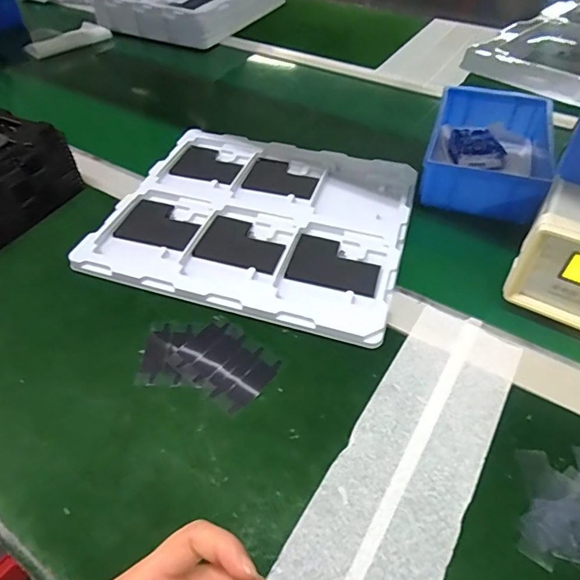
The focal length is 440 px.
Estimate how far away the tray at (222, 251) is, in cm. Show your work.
Endpoints: (68, 253), (387, 321)
Actual size ≈ 37.3 cm
Apparent size = √((387 - 68)² + (321 - 253)²) = 326 px
Distance from the camera = focal length · actual size / apparent size = 440 · 37.3 / 326 = 50.3 cm
